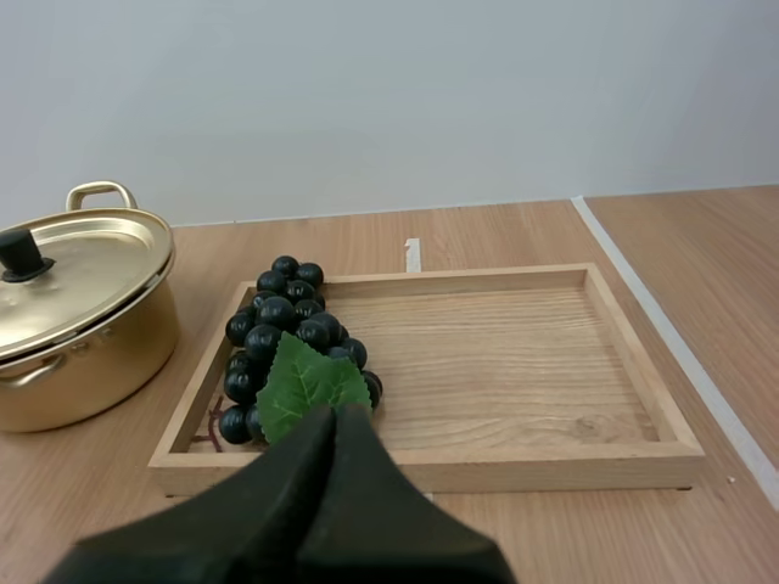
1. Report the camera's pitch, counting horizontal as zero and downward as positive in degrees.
approximately 36°
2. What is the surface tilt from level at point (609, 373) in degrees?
approximately 1°
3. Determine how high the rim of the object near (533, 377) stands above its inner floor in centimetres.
approximately 1.6 cm
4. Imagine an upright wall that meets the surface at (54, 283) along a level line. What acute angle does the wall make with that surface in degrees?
approximately 82°
